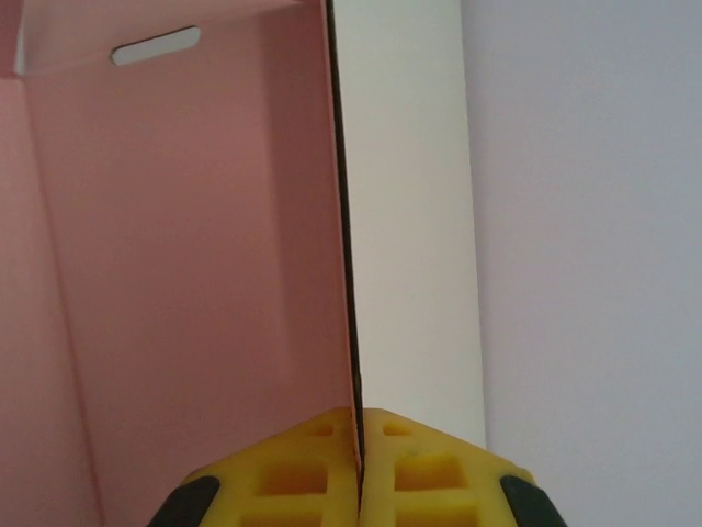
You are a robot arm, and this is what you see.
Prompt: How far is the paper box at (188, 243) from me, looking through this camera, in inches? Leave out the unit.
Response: 4.0

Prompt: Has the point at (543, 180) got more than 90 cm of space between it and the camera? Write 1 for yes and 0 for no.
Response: 0

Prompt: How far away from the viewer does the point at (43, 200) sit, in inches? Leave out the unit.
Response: 4.0

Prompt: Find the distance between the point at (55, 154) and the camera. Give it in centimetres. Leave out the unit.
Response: 10.2

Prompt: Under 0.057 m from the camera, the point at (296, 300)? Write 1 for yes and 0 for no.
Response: 0

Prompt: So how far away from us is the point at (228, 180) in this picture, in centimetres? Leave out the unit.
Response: 9.9

